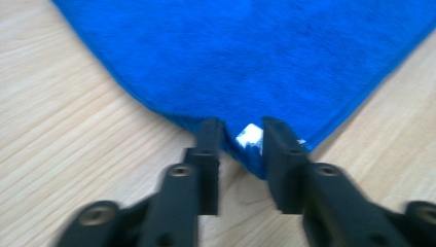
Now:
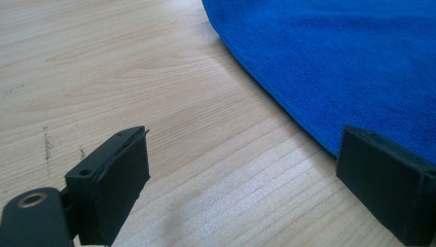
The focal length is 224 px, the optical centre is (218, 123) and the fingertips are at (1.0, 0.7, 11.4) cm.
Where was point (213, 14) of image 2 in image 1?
out of view
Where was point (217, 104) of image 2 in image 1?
[55, 79]
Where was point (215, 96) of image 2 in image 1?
[54, 71]
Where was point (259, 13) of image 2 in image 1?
out of view
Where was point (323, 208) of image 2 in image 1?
[133, 156]
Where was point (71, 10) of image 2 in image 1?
out of view
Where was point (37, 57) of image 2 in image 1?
out of view
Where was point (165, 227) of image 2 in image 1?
out of view
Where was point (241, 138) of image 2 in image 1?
[70, 107]
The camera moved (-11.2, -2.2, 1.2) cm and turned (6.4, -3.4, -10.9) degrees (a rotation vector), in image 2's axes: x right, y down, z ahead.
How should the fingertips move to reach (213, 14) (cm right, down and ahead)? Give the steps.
Match in image 1: out of view, so can't triangulate
Depth ≈ 21.7 cm
Right of the camera = (x - centre x) * depth / focal length = (213 - 218) * 21.7 / 224 = -0.5 cm
Down from the camera = (y - centre y) * depth / focal length = (14 - 123) * 21.7 / 224 = -10.6 cm
From the fingertips = (right, down, depth) - fingertips = (-0.5, -10.6, 21.7) - (1.0, 0.7, 11.4) = (-1.5, -11.3, 10.3) cm
Would the fingertips close on that exact spot? no
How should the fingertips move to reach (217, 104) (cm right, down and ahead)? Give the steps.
Match in image 1: (55, 79)
Lens distortion: small
Without the rotation = (55, 79) rotated by (-6.4, 3.4, 10.9) degrees = (86, 79)
Parallax in x = 86 - 217 = -131 px
Pixels from centre = 86 - 218 = -132 px
Depth = (focal length * move right - pixels from centre * move ahead) / parallax = (224 * (-11.2) - (-132) * 1.2) / (-131) = (-2508.8 - (-158.4)) / (-131) = -2350.4 / (-131) = 17.9 cm
Right of the camera = (x - centre x) * depth / focal length = (217 - 218) * 17.9 / 224 = -0.1 cm
Down from the camera = (y - centre y) * depth / focal length = (104 - 123) * 17.9 / 224 = -1.5 cm
From the fingertips = (right, down, depth) - fingertips = (-0.1, -1.5, 17.9) - (1.0, 0.7, 11.4) = (-1.1, -2.2, 6.5) cm
Would the fingertips close on that exact spot? no
